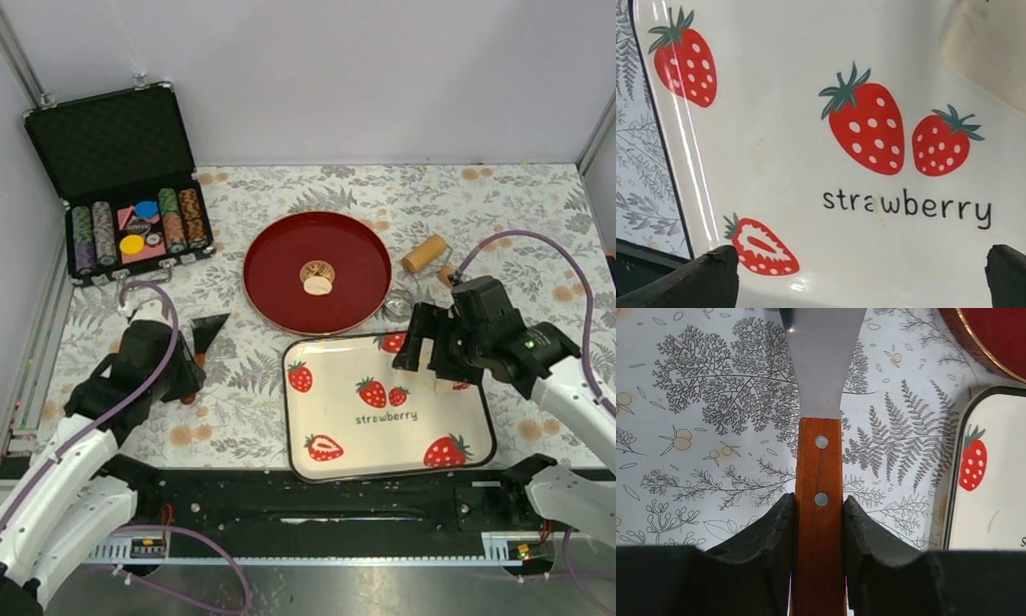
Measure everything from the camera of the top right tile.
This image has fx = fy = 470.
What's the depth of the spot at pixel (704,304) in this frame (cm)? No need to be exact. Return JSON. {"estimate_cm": 12}
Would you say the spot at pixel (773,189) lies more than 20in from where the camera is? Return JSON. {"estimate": false}
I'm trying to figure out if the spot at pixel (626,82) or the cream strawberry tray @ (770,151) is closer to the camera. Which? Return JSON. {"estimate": "cream strawberry tray @ (770,151)"}
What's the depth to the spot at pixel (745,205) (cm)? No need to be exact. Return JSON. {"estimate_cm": 34}
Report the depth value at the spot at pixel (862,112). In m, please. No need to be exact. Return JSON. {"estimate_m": 0.27}
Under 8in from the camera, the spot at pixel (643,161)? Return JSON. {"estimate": false}
